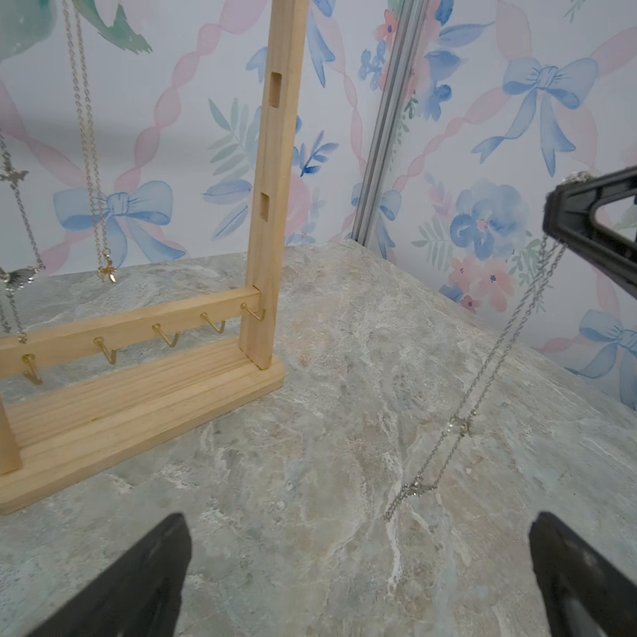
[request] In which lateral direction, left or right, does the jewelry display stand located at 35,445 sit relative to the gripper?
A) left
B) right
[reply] A
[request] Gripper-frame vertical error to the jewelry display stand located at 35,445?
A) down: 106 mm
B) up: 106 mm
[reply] A
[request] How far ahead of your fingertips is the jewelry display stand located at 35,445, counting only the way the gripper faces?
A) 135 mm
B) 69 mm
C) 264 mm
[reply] A
